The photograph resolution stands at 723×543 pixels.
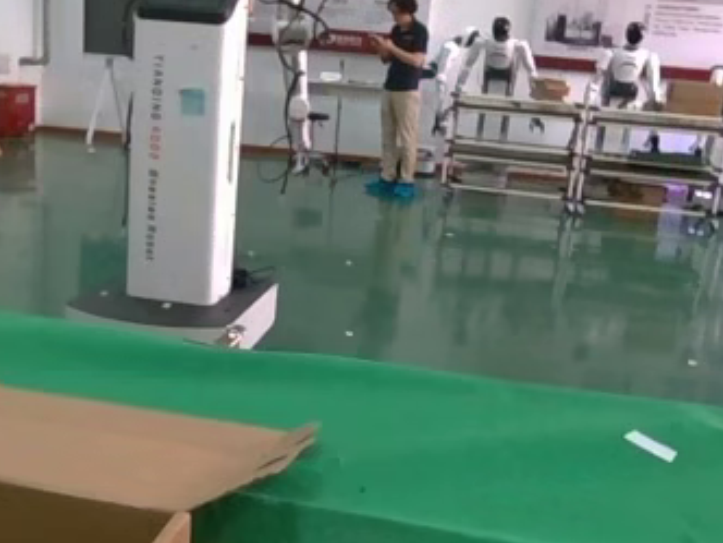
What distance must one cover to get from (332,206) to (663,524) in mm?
5047

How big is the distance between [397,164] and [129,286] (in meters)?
3.688

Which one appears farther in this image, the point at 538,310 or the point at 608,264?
the point at 608,264

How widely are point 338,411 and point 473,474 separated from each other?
13.9cm

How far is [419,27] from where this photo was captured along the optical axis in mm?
6069

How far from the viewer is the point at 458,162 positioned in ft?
20.456

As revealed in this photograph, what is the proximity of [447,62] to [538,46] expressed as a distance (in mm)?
849

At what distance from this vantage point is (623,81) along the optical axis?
5.985 metres

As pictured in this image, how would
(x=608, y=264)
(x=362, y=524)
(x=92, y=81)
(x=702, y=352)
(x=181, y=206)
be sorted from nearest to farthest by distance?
1. (x=362, y=524)
2. (x=181, y=206)
3. (x=702, y=352)
4. (x=608, y=264)
5. (x=92, y=81)

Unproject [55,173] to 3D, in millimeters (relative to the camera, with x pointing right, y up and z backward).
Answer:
(-2120, 676, -5844)

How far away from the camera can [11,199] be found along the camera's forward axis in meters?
5.075

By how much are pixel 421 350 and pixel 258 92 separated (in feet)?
12.052

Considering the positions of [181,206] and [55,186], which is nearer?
[181,206]

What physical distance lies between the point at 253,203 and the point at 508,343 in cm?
250.6

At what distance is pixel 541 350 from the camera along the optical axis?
3.368m

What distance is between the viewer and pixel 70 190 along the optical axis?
5391mm

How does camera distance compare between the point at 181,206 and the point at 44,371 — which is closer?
the point at 44,371

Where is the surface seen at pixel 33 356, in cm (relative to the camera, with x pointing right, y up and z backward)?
(-29.9, -7.7, -76.3)

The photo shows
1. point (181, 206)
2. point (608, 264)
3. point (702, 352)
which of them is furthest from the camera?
point (608, 264)

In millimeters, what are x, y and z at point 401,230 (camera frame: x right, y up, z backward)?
(231, 240, -5066)

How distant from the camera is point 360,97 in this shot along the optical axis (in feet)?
21.105

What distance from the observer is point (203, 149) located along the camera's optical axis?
252.0cm

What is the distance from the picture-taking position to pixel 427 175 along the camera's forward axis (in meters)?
6.341
